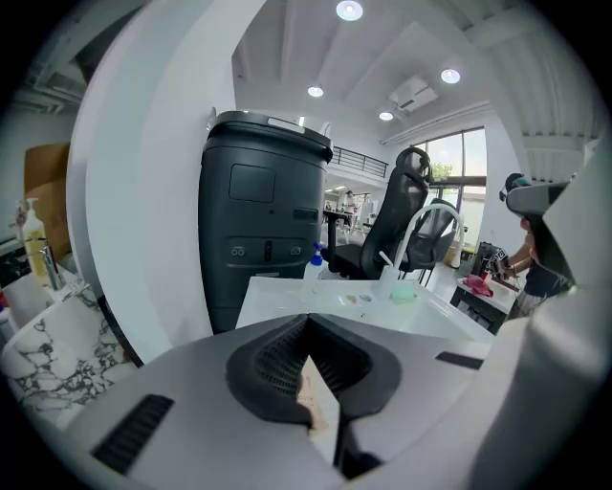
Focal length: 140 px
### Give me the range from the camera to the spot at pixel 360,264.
The z-distance from the camera to the spot at pixel 360,264 is 75.4 cm.

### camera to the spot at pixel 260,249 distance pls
Measured from the camera, the spot at pixel 260,249 is 53.2 cm away.

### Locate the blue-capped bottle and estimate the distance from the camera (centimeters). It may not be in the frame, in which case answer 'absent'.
316,260, 36.7 cm

